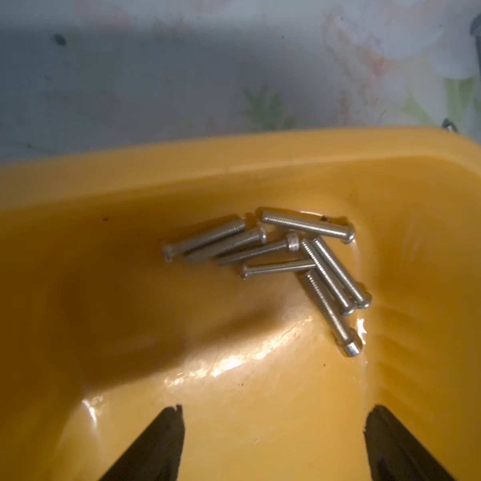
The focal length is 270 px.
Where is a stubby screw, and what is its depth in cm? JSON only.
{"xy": [232, 227], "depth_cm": 11.0}
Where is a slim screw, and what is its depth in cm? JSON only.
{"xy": [360, 296], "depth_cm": 13.3}
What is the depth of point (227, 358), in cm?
12.2
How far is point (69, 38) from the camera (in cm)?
8.4
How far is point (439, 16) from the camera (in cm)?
12.2
